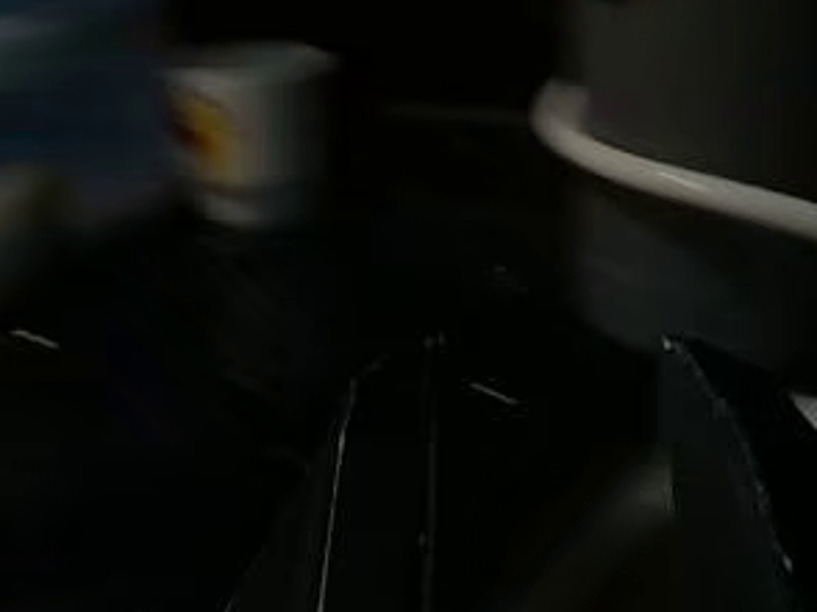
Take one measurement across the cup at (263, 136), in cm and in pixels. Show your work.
Actual span ~ 7.2 cm
Endpoints: (182, 136), (326, 136)
Span in pixels = 326 - 182 = 144 px
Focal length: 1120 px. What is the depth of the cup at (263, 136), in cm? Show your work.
Depth = focal length * actual span / span in pixels = 1120 * 7.2 / 144 = 56.0 cm
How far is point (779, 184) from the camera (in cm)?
38.7
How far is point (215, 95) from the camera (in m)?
0.551
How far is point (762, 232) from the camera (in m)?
0.389
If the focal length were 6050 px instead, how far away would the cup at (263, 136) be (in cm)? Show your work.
Depth = focal length * actual span / span in pixels = 6050 * 7.2 / 144 = 302.5 cm
